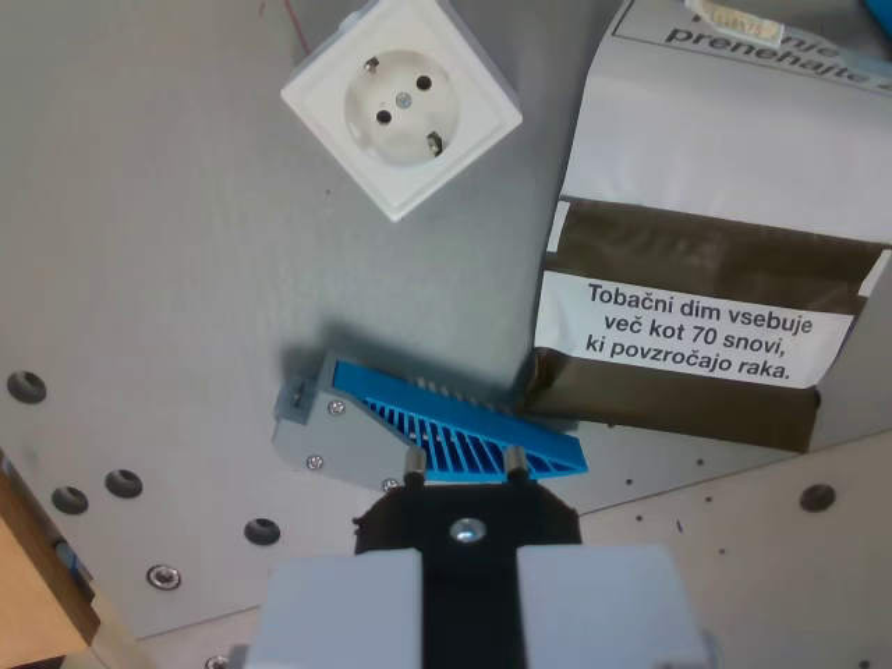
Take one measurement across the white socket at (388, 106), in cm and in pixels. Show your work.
Actual size: about 6.2 cm
Opposite edges: (333, 152), (473, 38)
Size in the image = sqrt((473 - 333)^2 + (152 - 38)^2) = 181 px
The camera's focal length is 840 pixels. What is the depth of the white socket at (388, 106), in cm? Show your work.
Depth = focal length * actual size / size in the image = 840 * 6.2 / 181 = 28.8 cm
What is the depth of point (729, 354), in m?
0.383
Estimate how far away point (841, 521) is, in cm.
45.2
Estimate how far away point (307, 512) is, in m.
0.435
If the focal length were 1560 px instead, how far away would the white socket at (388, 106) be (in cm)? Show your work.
Depth = focal length * actual size / size in the image = 1560 * 6.2 / 181 = 53.4 cm
